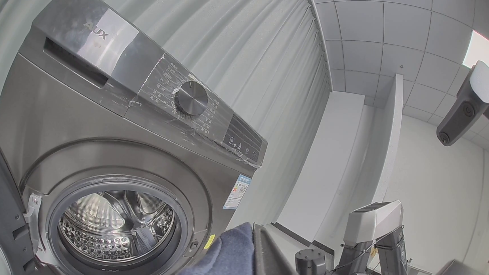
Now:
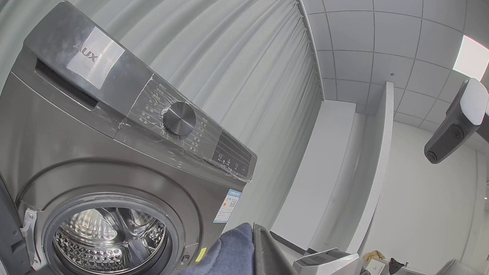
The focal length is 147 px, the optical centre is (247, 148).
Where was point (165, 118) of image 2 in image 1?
[176, 97]
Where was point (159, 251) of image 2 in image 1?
[167, 238]
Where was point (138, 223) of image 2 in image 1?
[146, 211]
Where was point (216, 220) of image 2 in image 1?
[225, 207]
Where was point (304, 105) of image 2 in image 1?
[312, 96]
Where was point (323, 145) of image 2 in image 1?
[330, 137]
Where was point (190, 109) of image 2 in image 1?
[202, 88]
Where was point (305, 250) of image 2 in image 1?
[310, 242]
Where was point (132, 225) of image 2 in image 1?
[140, 213]
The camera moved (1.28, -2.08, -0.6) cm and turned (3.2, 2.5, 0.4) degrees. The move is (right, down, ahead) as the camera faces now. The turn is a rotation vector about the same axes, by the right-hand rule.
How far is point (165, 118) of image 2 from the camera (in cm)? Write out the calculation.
Same point in image 1: (176, 97)
Lens distortion: too large to triangulate
Estimated depth ~ 22.9 cm
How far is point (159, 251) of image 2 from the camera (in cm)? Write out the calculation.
Same point in image 1: (167, 238)
Lens distortion: too large to triangulate
Estimated depth ~ 34.8 cm
